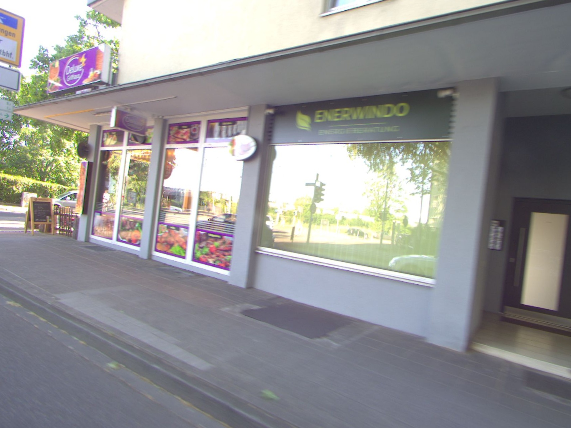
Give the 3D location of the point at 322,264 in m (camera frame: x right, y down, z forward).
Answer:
(0.57, 0.76, 5.43)

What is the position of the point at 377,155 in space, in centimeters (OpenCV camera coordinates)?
(149, -91, 573)

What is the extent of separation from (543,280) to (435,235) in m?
2.53

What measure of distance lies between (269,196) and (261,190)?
310 millimetres

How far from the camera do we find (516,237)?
6.18 meters

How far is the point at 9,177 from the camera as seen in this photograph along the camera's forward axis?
2536cm

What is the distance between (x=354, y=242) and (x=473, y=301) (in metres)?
2.10

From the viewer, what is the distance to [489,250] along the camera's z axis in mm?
4942

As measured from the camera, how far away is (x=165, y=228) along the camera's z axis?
311 inches

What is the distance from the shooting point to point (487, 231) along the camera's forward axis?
461 centimetres

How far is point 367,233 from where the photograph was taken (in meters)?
5.71

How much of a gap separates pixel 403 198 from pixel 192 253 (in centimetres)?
431

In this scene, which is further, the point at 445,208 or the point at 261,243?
the point at 261,243

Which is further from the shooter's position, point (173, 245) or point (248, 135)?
point (173, 245)

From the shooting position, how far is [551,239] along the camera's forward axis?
19.5ft

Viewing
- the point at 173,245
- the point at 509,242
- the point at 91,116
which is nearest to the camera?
the point at 509,242

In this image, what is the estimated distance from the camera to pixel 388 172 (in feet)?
18.2

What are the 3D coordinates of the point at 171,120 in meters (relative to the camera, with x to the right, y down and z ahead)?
(-2.55, -2.01, 8.03)

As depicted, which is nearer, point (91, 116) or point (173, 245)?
point (173, 245)

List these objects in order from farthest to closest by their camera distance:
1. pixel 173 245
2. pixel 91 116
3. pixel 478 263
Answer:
pixel 91 116 → pixel 173 245 → pixel 478 263

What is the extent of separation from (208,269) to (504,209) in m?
5.62

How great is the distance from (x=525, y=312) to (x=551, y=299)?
44 centimetres

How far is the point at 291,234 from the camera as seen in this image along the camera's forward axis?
662 centimetres
